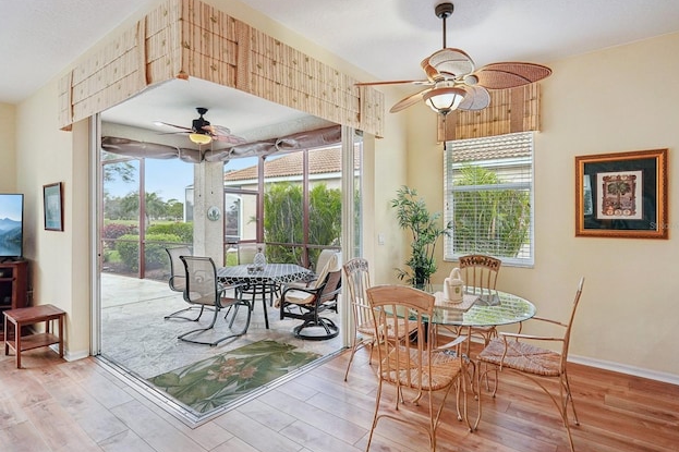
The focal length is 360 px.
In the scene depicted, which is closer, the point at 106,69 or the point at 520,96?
the point at 106,69

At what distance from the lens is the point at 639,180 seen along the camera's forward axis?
323 centimetres

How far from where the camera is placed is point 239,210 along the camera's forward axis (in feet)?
23.6

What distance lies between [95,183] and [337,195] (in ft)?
10.7

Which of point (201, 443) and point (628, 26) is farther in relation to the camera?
point (628, 26)

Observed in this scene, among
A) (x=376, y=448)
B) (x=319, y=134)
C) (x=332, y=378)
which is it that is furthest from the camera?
(x=319, y=134)

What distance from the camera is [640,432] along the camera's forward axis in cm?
237

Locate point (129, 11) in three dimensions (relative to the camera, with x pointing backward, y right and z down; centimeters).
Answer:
(-260, -150, -153)

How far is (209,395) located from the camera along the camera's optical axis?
112 inches

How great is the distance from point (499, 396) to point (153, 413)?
8.48ft

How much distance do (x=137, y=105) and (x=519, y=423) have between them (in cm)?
571

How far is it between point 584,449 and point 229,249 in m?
6.26

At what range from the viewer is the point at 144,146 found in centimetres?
604

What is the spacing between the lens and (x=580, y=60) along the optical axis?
3.48 m

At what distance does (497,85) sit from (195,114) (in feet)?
14.9

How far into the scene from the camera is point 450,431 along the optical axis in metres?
2.38

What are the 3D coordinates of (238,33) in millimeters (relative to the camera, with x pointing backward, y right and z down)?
(-2436, -680, -1294)

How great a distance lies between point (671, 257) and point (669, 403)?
3.91ft

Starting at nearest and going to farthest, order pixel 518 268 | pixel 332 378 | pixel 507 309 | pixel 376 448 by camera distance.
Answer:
1. pixel 376 448
2. pixel 507 309
3. pixel 332 378
4. pixel 518 268

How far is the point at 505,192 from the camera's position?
3936mm

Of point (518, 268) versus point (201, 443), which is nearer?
point (201, 443)

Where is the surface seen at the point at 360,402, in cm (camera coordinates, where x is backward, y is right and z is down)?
(-275, 16, 134)

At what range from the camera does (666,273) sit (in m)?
3.15
